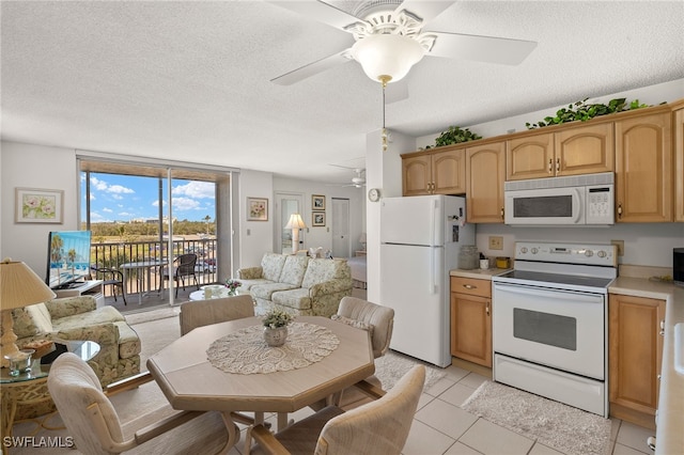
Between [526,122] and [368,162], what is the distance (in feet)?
5.36

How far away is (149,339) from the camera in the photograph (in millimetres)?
3758

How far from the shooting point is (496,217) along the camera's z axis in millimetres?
2988

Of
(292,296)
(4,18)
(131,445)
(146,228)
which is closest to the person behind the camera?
(131,445)

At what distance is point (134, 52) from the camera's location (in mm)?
1879

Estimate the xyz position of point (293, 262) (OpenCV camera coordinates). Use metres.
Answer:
(-0.79, 0.56, 5.05)

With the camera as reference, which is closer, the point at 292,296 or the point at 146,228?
the point at 292,296

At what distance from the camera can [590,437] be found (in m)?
1.99

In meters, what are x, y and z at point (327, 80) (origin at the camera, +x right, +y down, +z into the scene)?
(-0.10, -1.07, 2.27)

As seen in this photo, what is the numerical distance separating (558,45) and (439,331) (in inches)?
92.7

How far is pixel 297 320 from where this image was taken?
208 centimetres

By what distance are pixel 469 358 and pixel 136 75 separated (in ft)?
11.6

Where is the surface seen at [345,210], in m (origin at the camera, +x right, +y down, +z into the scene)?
(0.10, -0.46, 8.59)

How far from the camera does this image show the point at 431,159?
3.45m

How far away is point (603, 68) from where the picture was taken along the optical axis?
2.10 metres

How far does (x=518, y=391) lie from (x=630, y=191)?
1763 mm

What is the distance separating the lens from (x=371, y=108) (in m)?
2.84

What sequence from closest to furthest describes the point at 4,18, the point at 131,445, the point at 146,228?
the point at 131,445 → the point at 4,18 → the point at 146,228

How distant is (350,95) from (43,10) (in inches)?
71.9

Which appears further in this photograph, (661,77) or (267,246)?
(267,246)

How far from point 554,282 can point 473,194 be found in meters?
1.09

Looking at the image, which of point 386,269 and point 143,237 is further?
point 143,237

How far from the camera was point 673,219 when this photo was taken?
7.06 feet
